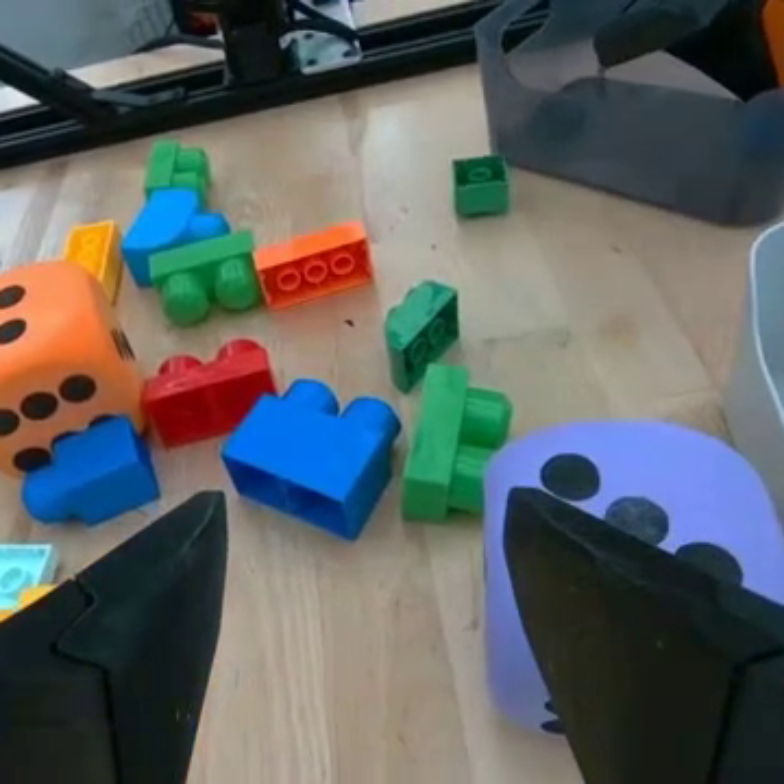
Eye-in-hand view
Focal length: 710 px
Q: Which way, leftward or rightward in the camera's view, must the orange die located at (38,373) be slid to knock into the purple die located at (652,475)?
A: Rightward.
Q: Raising the minimum range of a depth filter until one of the orange die located at (38,373) or the yellow block located at (96,238) is dropped, which goes first?
A: The orange die.
Q: To bring the purple die located at (652,475) within the gripper's grasp, should the gripper travel toward the camera image's right side?
A: Yes.
Q: Would nudging the blue block located at (308,458) rightward in the camera's view give it more room from the yellow block located at (96,238)?
A: Yes.
Q: After mirroring the image horizontally, which of the two has the larger x coordinate, the yellow block located at (96,238) or the orange block located at (308,268)?
A: The yellow block.
Q: Is it true that the yellow block located at (96,238) is closer to the camera than the blue block located at (308,458)?
A: No.
